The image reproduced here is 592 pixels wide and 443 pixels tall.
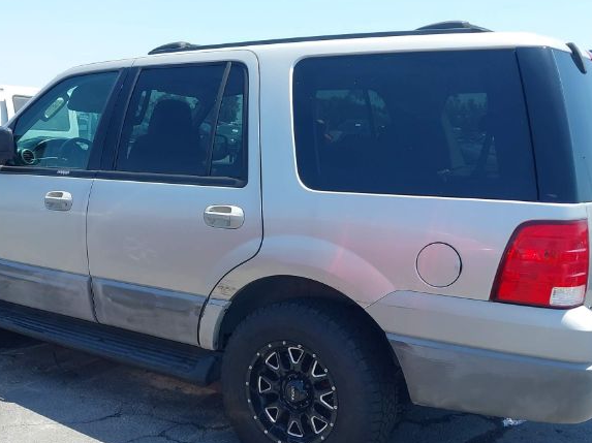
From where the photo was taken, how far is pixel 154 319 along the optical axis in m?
3.88

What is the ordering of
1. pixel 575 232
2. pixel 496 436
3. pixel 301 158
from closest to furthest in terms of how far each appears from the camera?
pixel 575 232
pixel 301 158
pixel 496 436

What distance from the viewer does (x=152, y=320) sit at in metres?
3.89

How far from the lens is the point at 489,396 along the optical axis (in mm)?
2950

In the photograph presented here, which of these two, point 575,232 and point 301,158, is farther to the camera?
point 301,158

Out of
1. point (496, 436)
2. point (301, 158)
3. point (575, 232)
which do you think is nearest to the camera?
point (575, 232)

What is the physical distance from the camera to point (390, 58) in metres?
3.29

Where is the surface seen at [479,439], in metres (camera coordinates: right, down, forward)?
(1.06, 1.25, 4.04)

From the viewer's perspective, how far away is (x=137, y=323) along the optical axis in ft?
13.0

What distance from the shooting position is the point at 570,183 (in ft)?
9.35

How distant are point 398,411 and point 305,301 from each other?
0.70 meters

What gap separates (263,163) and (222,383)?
1152 millimetres

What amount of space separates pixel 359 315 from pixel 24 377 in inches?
102

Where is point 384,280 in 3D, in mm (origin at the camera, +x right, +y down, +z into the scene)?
(387, 258, 3085)

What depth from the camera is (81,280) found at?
164 inches

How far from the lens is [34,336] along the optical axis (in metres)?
4.35

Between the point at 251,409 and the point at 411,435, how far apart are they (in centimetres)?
111

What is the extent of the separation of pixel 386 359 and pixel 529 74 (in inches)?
54.4

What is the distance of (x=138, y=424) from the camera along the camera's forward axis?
4.00 m

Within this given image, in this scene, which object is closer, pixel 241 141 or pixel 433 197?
pixel 433 197

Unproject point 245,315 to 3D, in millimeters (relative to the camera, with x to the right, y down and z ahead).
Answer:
(-272, 505, 3753)

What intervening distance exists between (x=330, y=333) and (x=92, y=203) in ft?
5.58

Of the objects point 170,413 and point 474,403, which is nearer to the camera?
point 474,403
